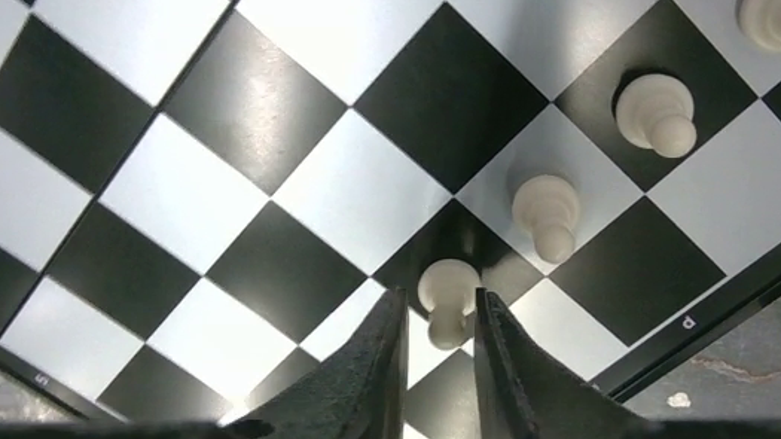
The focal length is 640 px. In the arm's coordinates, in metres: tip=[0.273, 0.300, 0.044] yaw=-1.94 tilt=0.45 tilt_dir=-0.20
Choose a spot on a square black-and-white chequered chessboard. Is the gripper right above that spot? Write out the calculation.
Square black-and-white chequered chessboard: pixel (209, 88)
Going straight down, the gripper lands at: (440, 306)
Offset right in the picture: about -0.053 m
Offset up in the picture: about 0.047 m
Picture right, in the arm's axes = (cos(yaw), sin(yaw)) = (cos(-1.94), sin(-1.94)) = (-0.361, -0.933)
Picture up, in the arm's axes = (-sin(yaw), cos(yaw)) = (0.933, -0.361)
Move = offset right * picture right + offset up * picture up = -0.053 * (-0.361, -0.933) + 0.047 * (0.933, -0.361) = (0.063, 0.032) m
Goal = tip + move = (0.273, 0.300) + (0.063, 0.032) = (0.336, 0.332) m
Distance to move = sqrt(0.063^2 + 0.032^2) = 0.071 m
Lined up (within 0.02 m)? 0.071 >= 0.02, so no
